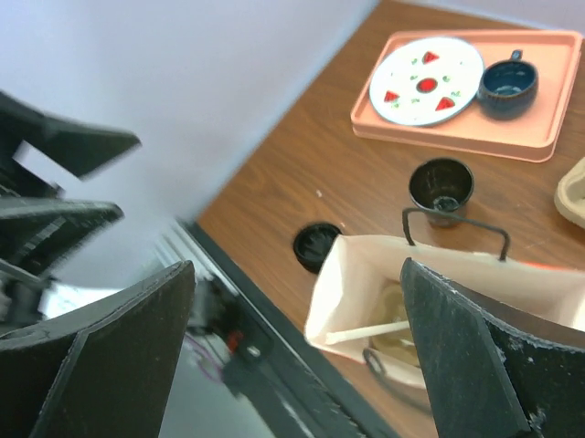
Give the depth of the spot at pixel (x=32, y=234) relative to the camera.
246 millimeters.
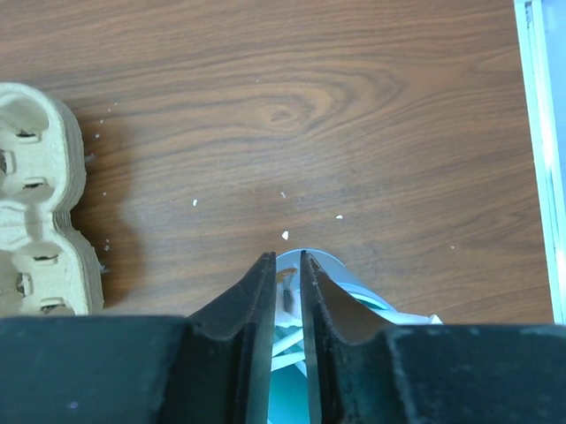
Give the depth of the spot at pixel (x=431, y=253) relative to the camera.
359 millimeters.
